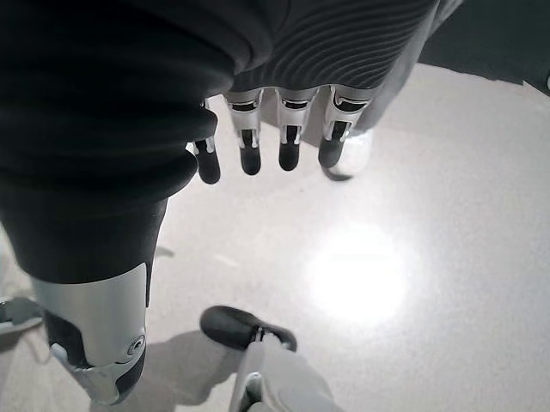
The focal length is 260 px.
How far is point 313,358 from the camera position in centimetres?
49.9

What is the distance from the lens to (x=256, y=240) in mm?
540

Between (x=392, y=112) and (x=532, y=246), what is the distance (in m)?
0.406

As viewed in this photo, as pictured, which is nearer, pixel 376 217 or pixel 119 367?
pixel 119 367

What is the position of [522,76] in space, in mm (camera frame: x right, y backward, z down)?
(610, -631, -330)

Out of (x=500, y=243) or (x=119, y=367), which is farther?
(x=500, y=243)

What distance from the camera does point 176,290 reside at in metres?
0.518

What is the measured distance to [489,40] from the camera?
0.649m

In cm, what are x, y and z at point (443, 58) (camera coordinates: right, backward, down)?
(41.2, -63.2, -37.0)

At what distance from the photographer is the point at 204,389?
49.0cm

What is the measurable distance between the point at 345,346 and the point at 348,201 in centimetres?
28.3

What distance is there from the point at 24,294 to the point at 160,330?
0.253 metres

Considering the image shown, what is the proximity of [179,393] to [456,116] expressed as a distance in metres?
0.821

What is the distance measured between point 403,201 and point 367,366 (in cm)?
33.5

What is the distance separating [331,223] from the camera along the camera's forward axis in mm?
549

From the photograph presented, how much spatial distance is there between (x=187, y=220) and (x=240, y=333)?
24.2 centimetres

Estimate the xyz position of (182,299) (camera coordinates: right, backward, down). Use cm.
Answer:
(-17.3, -51.5, 17.2)

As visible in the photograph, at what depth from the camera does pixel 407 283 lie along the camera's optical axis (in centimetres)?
53.0

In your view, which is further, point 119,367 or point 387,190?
point 387,190

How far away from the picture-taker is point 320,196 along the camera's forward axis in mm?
559

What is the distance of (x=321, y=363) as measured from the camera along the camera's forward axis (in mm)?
498
